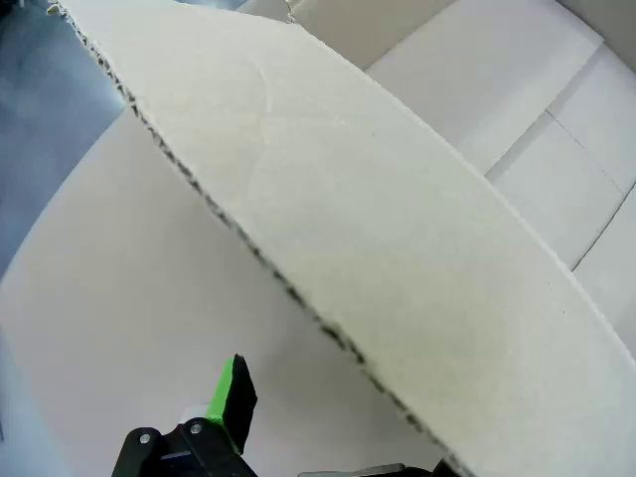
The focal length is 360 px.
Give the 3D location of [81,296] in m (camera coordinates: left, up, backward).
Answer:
(0.227, -0.052, -0.295)

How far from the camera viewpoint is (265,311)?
0.25m

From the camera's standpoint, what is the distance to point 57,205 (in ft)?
1.04

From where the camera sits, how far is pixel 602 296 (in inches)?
7.96

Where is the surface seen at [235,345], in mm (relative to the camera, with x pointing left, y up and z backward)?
(60, -76, -256)

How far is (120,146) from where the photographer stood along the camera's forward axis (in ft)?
1.00

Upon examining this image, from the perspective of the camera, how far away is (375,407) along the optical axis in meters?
0.23

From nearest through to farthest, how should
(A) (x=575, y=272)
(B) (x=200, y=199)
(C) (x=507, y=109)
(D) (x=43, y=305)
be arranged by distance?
(A) (x=575, y=272) < (C) (x=507, y=109) < (B) (x=200, y=199) < (D) (x=43, y=305)

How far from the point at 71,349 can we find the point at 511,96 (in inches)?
18.07

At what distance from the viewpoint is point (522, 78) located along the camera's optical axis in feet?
0.77

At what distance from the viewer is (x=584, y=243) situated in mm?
211

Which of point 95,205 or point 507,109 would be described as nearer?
point 507,109

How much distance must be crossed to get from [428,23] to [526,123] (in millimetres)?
118

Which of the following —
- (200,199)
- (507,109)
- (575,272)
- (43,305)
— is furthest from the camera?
(43,305)

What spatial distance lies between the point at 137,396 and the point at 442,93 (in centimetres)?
35.5

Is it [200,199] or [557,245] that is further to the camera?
[200,199]

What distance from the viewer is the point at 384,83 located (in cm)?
25.7

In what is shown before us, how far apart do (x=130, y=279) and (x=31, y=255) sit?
6.77 inches

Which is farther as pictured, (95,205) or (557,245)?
(95,205)

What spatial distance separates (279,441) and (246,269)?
0.13 meters

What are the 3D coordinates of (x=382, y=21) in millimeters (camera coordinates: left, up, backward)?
(-48, 161, -224)

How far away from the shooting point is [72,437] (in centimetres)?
28.3

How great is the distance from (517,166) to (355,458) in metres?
0.24
